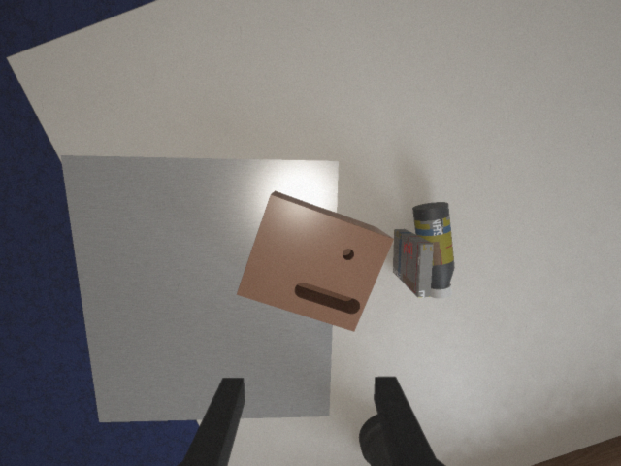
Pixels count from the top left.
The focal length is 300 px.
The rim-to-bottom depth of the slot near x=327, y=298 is 3.7 centimeters.
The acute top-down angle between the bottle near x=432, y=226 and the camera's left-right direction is 79 deg.
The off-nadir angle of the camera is 12 deg.
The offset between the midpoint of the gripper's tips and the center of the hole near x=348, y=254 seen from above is 5.4 centimeters.
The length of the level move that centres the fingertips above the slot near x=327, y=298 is 5.5 centimeters.
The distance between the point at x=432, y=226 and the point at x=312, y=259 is 15.7 centimeters.
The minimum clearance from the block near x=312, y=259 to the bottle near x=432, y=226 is 4.6 centimeters.
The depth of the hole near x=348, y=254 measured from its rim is 2.0 centimeters.
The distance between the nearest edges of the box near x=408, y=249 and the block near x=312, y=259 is 2.5 centimeters.
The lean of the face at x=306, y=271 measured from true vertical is 90 deg.
